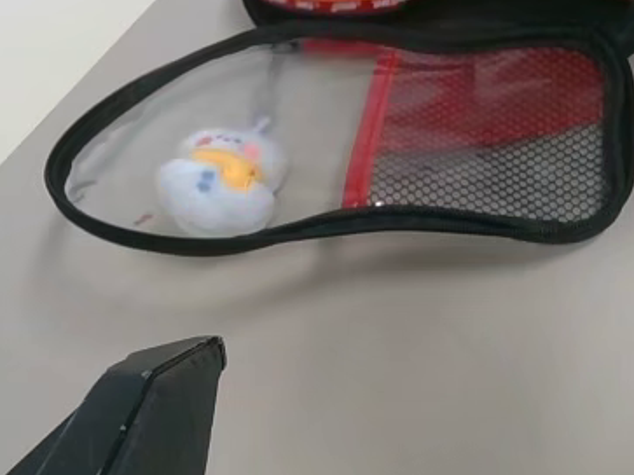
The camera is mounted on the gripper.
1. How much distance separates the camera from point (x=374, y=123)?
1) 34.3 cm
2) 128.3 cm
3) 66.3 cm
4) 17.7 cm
1)
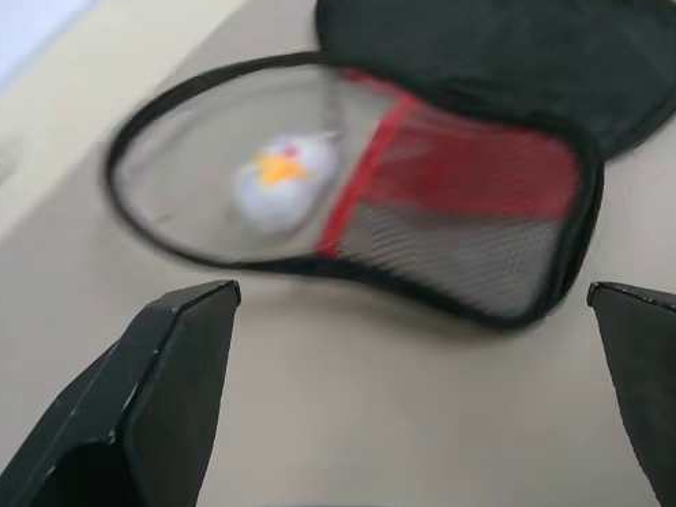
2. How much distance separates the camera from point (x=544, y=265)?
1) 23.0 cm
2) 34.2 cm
1)
